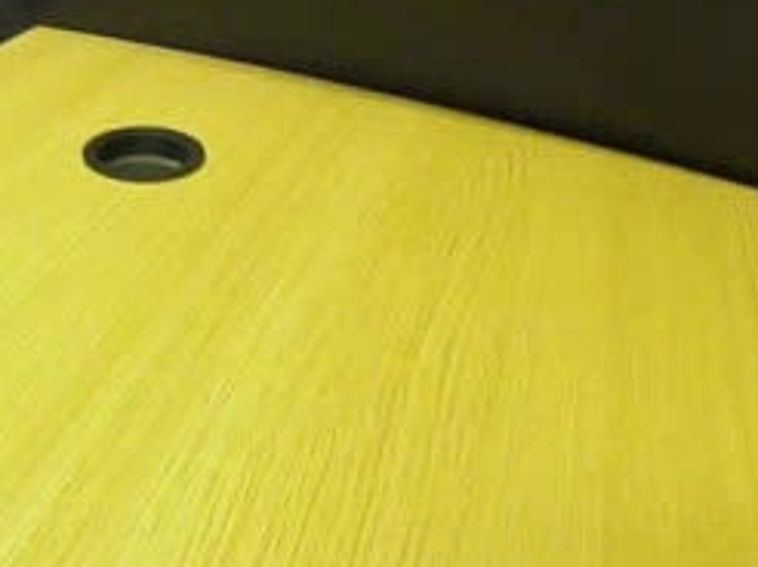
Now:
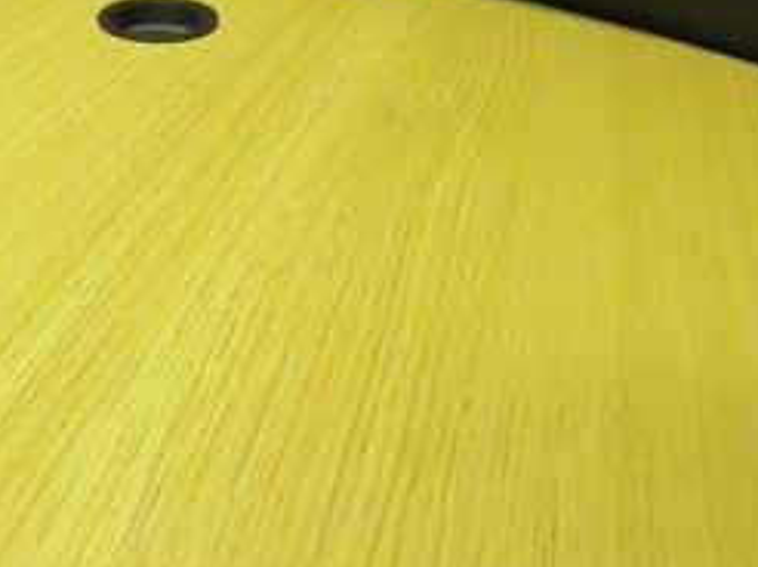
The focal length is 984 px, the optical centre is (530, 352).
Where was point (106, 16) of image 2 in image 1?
[92, 150]
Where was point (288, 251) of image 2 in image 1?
[270, 421]
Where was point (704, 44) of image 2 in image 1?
[701, 167]
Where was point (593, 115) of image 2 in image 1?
[586, 255]
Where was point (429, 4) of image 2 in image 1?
[421, 131]
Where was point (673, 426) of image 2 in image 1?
out of view
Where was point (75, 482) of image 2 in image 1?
out of view
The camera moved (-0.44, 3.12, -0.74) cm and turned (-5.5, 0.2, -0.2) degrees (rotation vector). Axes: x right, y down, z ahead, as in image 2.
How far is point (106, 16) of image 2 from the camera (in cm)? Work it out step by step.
In image 1: (92, 150)
Lens distortion: too large to triangulate
Estimated depth ~ 39.2 cm
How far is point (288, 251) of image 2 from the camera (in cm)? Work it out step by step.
In image 1: (270, 421)
Lens distortion: too large to triangulate
Estimated depth ~ 29.7 cm
